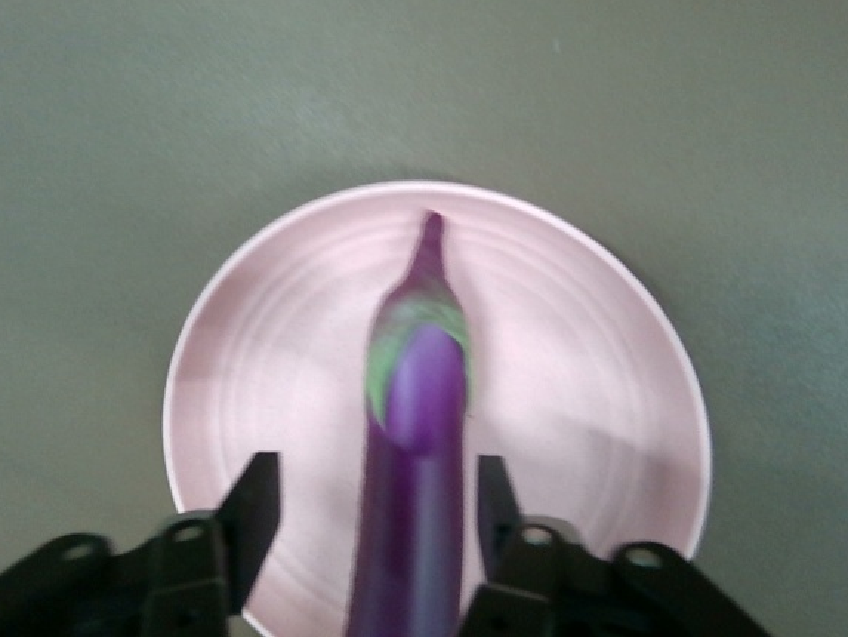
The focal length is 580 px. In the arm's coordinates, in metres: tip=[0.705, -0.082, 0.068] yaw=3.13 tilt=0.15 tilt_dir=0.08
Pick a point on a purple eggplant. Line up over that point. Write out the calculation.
Purple eggplant: pixel (406, 577)
Going straight down, the gripper lands at: (386, 484)
Gap right in the picture ≈ 0.007 m
Gap up in the picture ≈ -0.028 m
Picture right, in the arm's axes = (cos(yaw), sin(yaw)) = (cos(3.13), sin(3.13)) = (-1.000, 0.012)
Picture up, in the arm's axes = (-sin(yaw), cos(yaw)) = (-0.012, -1.000)
Move = gap right × picture right + gap up × picture up = 0.007 × (-1.000, 0.012) + (-0.028) × (-0.012, -1.000) = (-0.007, 0.028) m
New position = tip + move = (0.705, -0.082) + (-0.007, 0.028) = (0.698, -0.054) m
Length of the move = √((-0.007)² + 0.028²) = 0.029 m
Lined up before moving (within 0.02 m)? 0.029 ≥ 0.02, so no
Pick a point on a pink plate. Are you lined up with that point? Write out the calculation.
Pink plate: pixel (588, 396)
Going straight down, the gripper lands at: (386, 484)
Gap right in the picture ≈ 0.067 m
Gap up in the picture ≈ 0.016 m
Picture right, in the arm's axes = (cos(yaw), sin(yaw)) = (cos(3.13), sin(3.13)) = (-1.000, 0.012)
Picture up, in the arm's axes = (-sin(yaw), cos(yaw)) = (-0.012, -1.000)
Move = gap right × picture right + gap up × picture up = 0.067 × (-1.000, 0.012) + 0.016 × (-0.012, -1.000) = (-0.067, -0.015) m
New position = tip + move = (0.705, -0.082) + (-0.067, -0.015) = (0.638, -0.097) m
Length of the move = √((-0.067)² + (-0.015)²) = 0.069 m
Lined up (within 0.02 m)? 0.069 ≥ 0.02, so no
